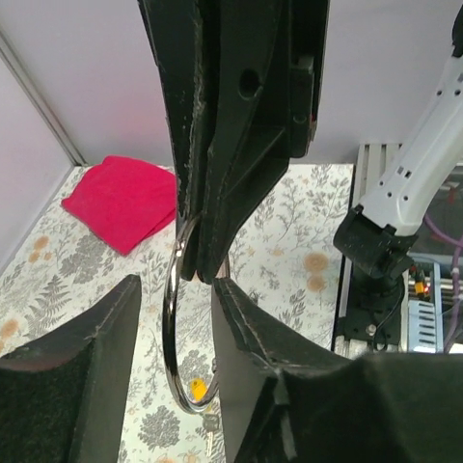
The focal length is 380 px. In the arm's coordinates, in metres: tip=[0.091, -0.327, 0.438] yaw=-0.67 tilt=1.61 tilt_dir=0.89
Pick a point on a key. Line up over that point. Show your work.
Key: at (209, 420)
Where the gripper would land: below the picture
Offset right in the picture: about -0.081 m
Offset up in the picture: about 0.072 m
Picture right, in the arm's axes = (cos(yaw), sin(yaw)) = (cos(-0.67), sin(-0.67)) = (0.784, -0.621)
Picture up, in the arm's axes = (-sin(yaw), cos(yaw)) = (0.621, 0.784)
Move = offset right * picture right + offset up * picture up = -0.081 * (0.784, -0.621) + 0.072 * (0.621, 0.784) = (-0.019, 0.107) m
Target = tip + move = (0.091, -0.327) + (-0.019, 0.107) = (0.072, -0.220) m
Distance to move = sqrt((-0.019)^2 + 0.107^2) = 0.109 m
Lined up to begin with (within 0.02 m)? 0.109 >= 0.02, so no
